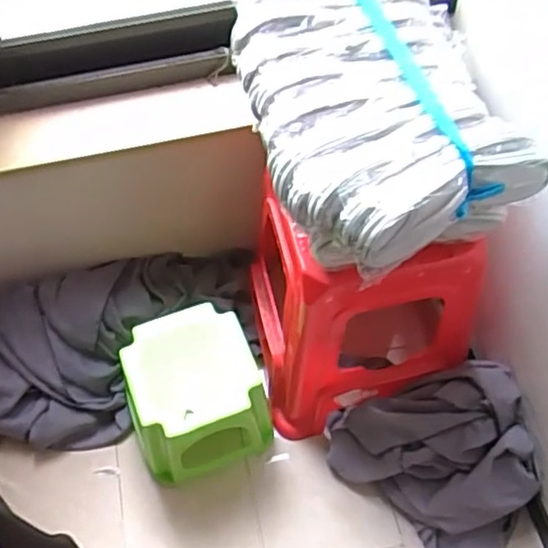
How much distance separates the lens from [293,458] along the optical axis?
127.4 centimetres

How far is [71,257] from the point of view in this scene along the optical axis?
4.456 ft

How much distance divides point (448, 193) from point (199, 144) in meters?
0.500

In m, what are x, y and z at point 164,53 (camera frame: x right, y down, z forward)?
(-0.190, -0.382, 1.100)

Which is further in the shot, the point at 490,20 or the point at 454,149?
the point at 490,20

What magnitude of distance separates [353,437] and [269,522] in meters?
0.235

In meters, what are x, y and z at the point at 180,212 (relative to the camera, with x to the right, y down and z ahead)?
(-0.191, -0.126, 1.295)

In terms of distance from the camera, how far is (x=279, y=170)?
0.827m

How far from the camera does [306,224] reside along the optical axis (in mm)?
808

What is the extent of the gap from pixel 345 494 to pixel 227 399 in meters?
0.327

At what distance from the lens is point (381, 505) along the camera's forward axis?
1.227 meters

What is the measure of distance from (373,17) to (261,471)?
2.829ft

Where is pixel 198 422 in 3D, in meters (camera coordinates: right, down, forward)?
(-0.130, 0.256, 1.090)

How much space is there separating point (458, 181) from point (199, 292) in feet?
2.366

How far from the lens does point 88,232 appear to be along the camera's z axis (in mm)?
1320

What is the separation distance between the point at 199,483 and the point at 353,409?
34.7 cm

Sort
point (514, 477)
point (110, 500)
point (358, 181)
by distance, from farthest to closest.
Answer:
point (110, 500), point (514, 477), point (358, 181)

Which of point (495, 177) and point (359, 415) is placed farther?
point (359, 415)

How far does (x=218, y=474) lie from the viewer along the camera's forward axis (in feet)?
4.169

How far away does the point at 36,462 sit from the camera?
51.20 inches

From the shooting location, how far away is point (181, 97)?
1128 millimetres

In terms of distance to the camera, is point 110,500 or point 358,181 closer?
point 358,181

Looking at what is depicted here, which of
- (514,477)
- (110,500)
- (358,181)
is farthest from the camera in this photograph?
(110,500)
